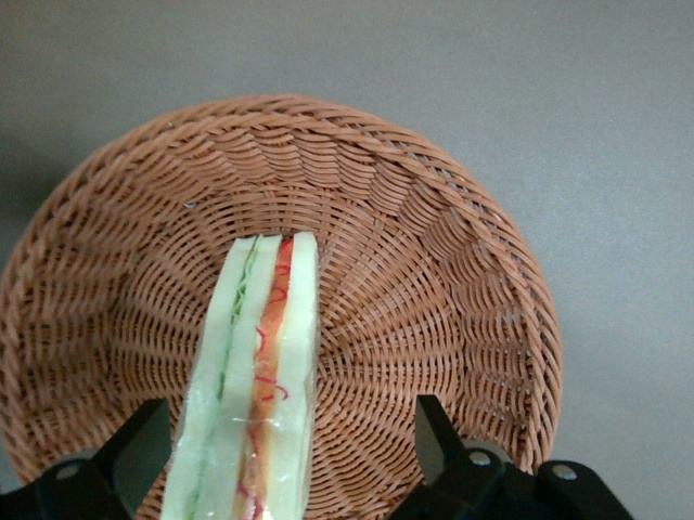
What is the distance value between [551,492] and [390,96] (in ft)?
0.700

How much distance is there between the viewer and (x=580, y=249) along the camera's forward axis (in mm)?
256

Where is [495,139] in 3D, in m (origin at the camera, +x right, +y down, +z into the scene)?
(0.086, -0.075, 0.247)

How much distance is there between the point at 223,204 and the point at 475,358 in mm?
171

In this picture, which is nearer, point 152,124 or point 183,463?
point 183,463

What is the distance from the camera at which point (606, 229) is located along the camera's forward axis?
10.00 inches

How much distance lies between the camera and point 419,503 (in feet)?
0.274

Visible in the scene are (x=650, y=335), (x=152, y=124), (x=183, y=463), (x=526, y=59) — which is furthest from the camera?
(x=650, y=335)

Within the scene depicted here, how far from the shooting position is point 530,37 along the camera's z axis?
0.785ft

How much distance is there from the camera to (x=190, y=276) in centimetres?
24.5

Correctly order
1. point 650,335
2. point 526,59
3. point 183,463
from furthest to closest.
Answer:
point 650,335, point 526,59, point 183,463

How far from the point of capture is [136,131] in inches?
7.71

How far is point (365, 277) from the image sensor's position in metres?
0.241

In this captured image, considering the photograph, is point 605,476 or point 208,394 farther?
point 605,476

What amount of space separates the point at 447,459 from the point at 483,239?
11.1 cm

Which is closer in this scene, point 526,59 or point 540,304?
point 540,304

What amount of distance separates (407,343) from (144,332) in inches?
6.18

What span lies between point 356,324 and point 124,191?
14.2cm

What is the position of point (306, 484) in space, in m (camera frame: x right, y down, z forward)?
(-0.018, 0.091, 0.174)

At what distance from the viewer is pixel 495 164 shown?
249 millimetres

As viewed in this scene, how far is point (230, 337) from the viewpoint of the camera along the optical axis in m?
0.186

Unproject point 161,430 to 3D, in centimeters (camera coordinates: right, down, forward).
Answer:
(-6.2, 5.5, 13.8)

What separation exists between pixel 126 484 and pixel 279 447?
0.202 ft
